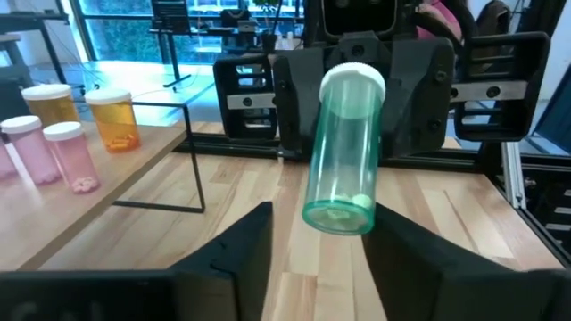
- gripper advance to level with the white cap near x=64, y=130: 5 inches
- jaw tip to the teal medicine bottle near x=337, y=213 distance: 1 inch
- the white cap near x=64, y=130 side-to-side offset from the gripper axis: 8 inches to the left
